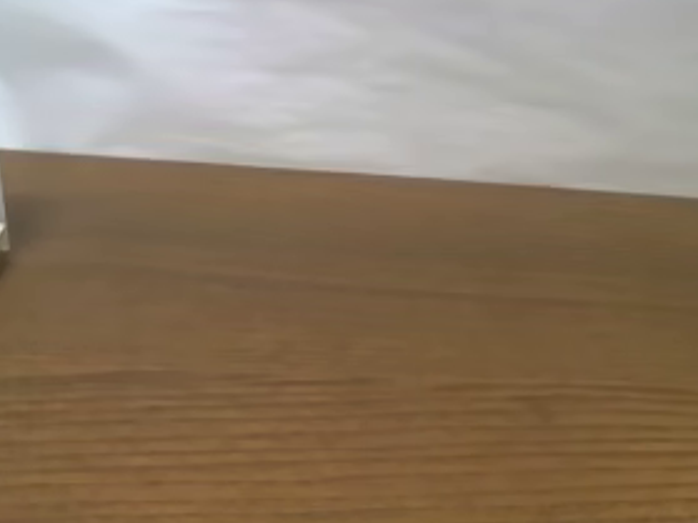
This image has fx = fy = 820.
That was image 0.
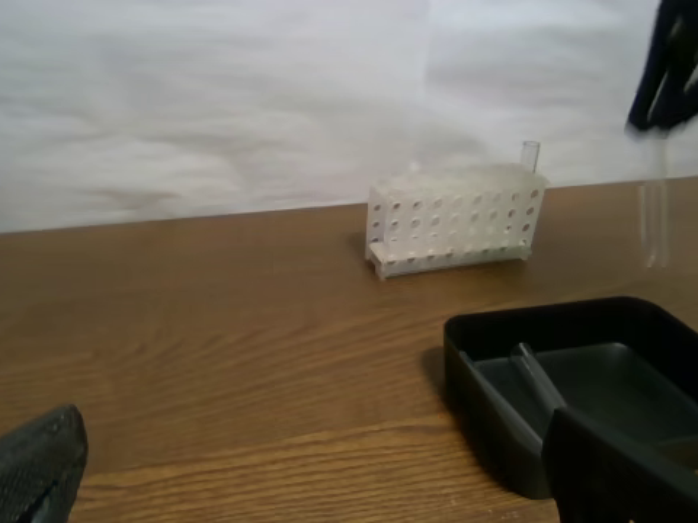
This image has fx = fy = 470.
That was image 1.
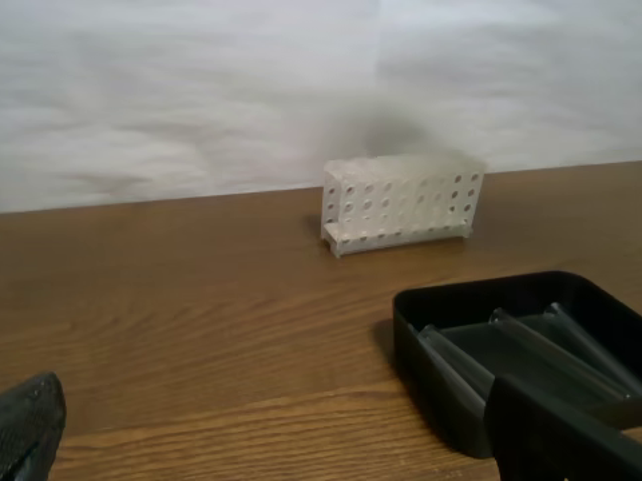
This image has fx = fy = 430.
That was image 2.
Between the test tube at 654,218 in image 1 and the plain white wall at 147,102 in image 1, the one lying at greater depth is the test tube.
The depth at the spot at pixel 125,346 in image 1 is 15 in.
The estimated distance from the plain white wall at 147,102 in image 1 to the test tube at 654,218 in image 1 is 26 in.
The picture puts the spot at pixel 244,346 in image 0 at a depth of 17 in.
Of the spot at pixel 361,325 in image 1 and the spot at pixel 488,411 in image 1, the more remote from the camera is the spot at pixel 361,325 in image 1.
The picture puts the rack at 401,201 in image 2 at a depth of 20 in.
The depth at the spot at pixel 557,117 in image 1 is 27 in.
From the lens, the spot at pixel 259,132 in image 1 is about 23 in away.
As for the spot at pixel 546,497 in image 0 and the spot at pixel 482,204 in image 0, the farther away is the spot at pixel 482,204 in image 0.
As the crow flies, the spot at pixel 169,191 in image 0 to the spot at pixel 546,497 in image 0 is 14 in.
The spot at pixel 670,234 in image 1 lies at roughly 24 in from the camera.
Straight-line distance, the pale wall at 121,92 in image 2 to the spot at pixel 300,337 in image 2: 15 in.
